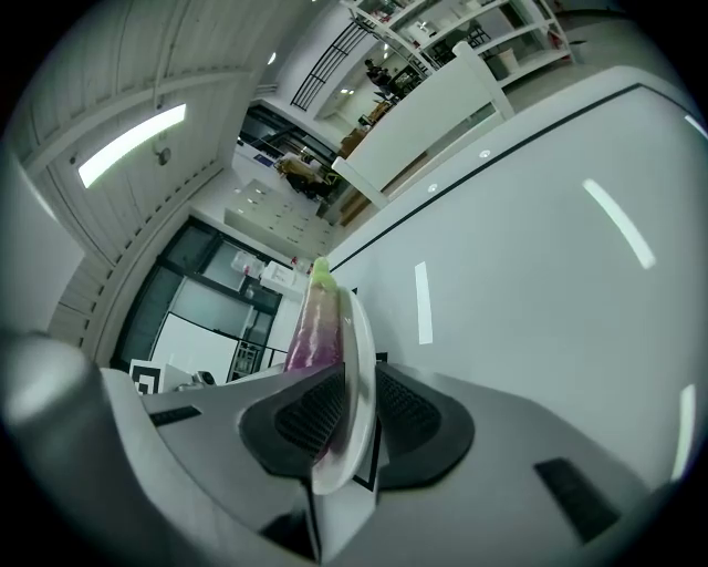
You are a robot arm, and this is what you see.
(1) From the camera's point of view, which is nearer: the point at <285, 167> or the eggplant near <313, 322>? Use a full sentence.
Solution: Comparing the point at <285, 167> with the eggplant near <313, 322>, the nearer to the camera is the eggplant near <313, 322>.
